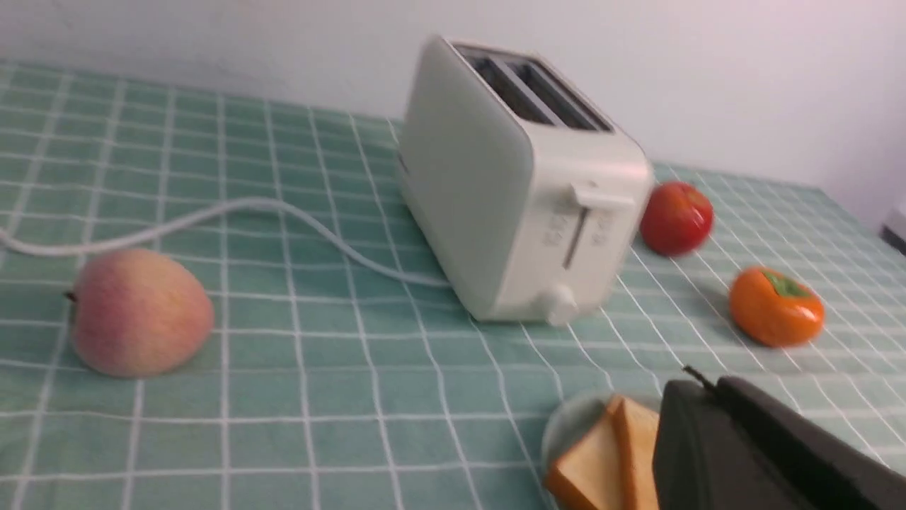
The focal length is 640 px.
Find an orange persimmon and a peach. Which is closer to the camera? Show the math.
Orange persimmon: pixel (775, 305), depth ≈ 57.3 cm
Peach: pixel (143, 324), depth ≈ 34.9 cm
Comparison: 34.9 < 57.3
Answer: peach
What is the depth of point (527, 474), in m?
0.41
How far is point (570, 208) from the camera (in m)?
0.44
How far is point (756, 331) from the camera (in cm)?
59.0
